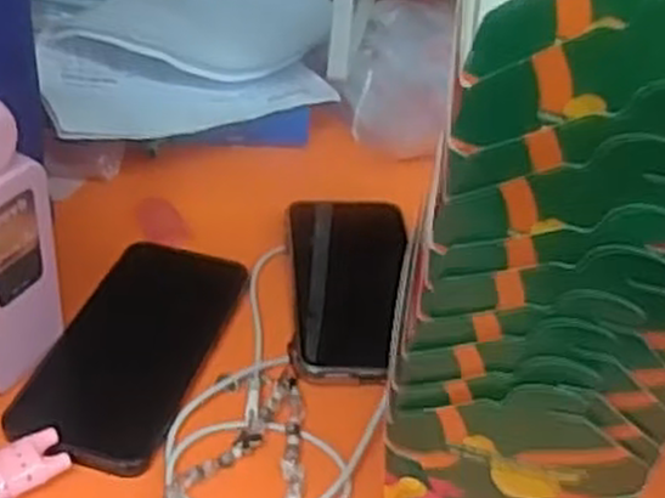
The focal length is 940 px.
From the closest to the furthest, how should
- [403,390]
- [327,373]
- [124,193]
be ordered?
[403,390]
[327,373]
[124,193]

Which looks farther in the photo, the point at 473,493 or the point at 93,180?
the point at 93,180

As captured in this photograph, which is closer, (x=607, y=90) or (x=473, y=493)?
(x=607, y=90)

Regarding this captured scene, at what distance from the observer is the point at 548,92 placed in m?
0.271

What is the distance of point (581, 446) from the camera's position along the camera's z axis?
1.135ft

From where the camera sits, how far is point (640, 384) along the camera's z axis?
323mm

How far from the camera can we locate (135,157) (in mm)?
653

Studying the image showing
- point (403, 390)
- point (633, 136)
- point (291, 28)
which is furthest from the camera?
point (291, 28)

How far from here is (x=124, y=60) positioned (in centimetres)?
64.9

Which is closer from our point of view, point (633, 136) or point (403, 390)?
point (633, 136)

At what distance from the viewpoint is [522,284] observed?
1.007ft

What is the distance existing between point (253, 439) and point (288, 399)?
0.105ft

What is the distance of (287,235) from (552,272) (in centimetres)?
29.4

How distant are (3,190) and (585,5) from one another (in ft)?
0.885

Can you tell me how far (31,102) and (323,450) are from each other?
231mm

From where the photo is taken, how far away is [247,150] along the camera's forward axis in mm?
669

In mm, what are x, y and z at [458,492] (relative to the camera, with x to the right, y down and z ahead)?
(50, 98, 387)

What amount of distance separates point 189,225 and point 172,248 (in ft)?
0.086

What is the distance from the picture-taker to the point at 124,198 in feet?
2.002

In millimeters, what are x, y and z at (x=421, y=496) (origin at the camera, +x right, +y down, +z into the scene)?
(36, 102, 393)

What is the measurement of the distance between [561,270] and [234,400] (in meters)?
0.225

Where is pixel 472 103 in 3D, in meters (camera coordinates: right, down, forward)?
(0.041, -0.043, 0.283)

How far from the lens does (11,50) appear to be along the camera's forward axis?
445 mm
